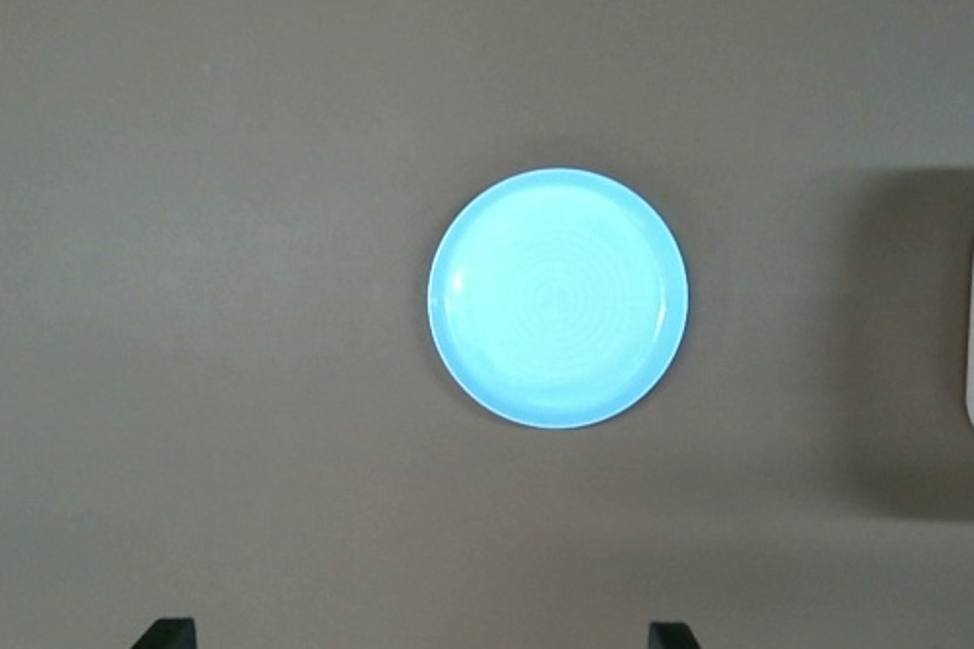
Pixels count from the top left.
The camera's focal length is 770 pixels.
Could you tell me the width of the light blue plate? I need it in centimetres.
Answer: 18.5
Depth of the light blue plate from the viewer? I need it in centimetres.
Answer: 56.0
